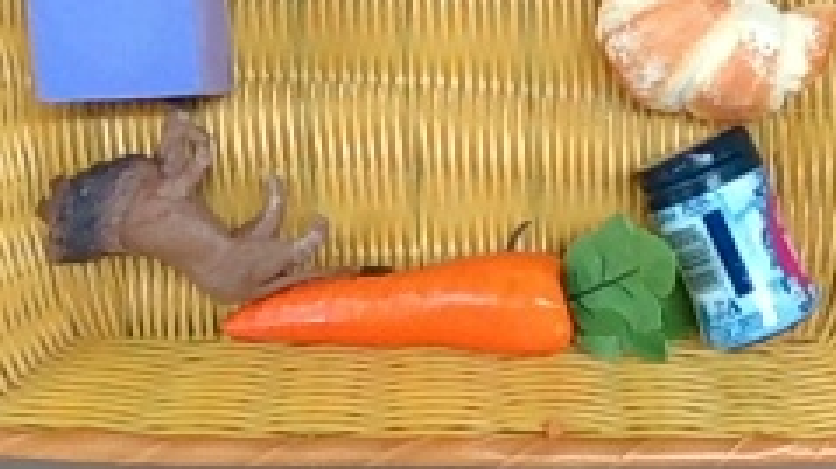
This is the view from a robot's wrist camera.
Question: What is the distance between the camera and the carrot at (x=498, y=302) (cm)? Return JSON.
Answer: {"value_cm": 52.9}

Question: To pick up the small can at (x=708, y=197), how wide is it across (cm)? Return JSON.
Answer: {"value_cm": 4.1}

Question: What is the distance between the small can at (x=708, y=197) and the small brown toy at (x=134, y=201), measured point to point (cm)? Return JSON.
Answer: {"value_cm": 22.3}

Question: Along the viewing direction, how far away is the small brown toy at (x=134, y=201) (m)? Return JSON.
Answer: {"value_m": 0.527}

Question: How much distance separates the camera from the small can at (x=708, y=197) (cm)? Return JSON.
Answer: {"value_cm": 51.1}

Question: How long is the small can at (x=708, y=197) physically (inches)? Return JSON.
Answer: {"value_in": 3.0}

